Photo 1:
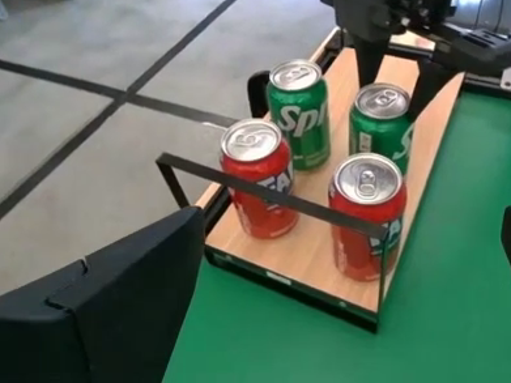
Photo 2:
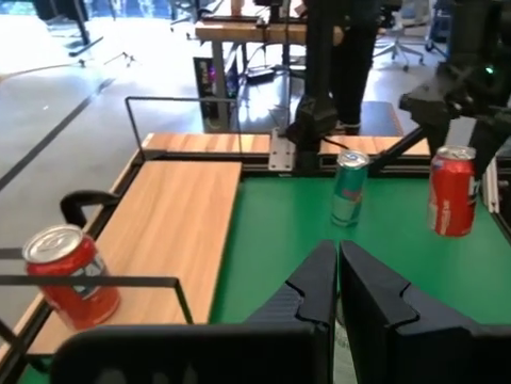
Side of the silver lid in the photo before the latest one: right.
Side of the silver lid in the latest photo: left.
